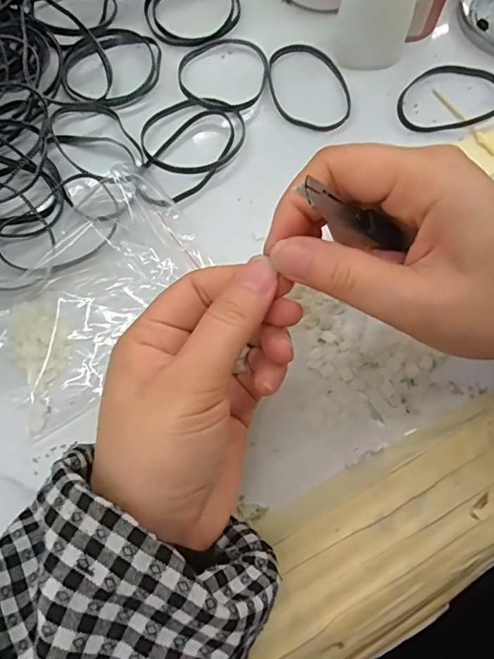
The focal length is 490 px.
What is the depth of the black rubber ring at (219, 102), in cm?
31.1
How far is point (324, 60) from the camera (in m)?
0.308
